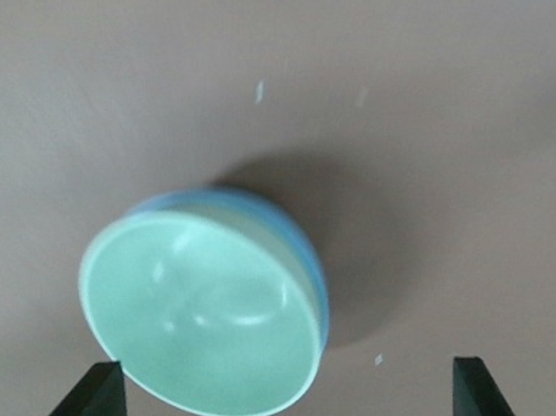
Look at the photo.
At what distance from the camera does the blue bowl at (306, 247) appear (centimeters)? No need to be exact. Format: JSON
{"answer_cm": 30}
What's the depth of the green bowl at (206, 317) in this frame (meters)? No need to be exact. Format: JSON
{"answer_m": 0.34}
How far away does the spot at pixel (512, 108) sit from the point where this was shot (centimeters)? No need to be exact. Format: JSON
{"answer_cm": 28}
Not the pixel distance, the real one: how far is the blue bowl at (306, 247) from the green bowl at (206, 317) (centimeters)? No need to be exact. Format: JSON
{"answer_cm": 9}
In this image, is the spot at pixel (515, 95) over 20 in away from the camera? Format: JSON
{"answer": false}
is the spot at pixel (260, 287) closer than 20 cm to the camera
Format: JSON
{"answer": false}
